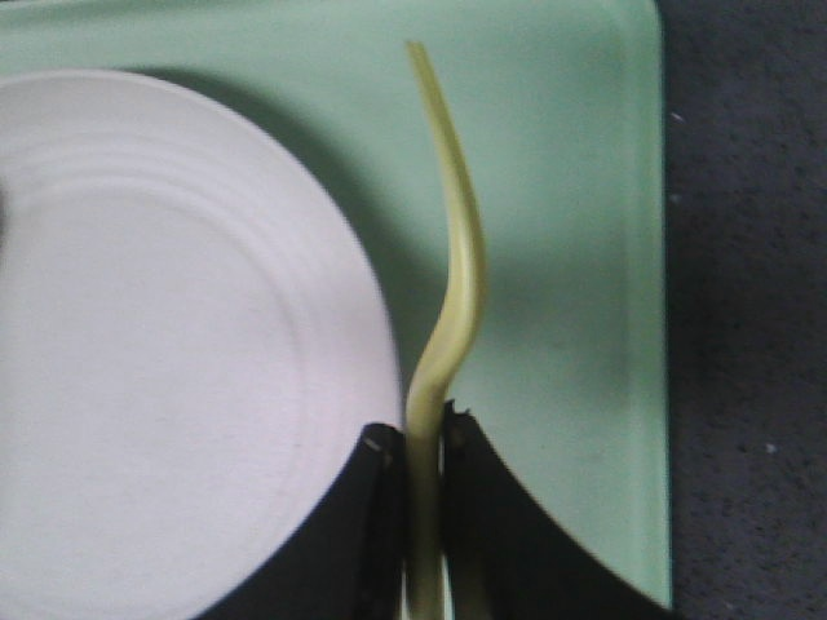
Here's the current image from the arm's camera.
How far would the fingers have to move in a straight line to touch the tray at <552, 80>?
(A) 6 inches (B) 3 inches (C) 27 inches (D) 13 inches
(A)
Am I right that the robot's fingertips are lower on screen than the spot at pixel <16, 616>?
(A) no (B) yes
(A)
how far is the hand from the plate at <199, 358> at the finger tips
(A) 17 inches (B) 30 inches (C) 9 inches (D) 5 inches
(D)
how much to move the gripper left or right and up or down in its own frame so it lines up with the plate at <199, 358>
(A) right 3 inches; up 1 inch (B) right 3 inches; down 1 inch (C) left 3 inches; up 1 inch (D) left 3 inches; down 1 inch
(D)
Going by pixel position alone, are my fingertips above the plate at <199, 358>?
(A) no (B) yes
(A)
